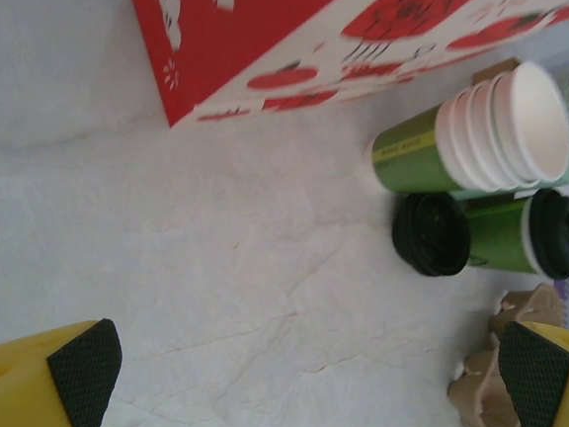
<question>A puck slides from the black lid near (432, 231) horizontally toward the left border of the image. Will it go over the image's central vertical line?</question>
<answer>yes</answer>
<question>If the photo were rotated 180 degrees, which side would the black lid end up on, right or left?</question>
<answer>left</answer>
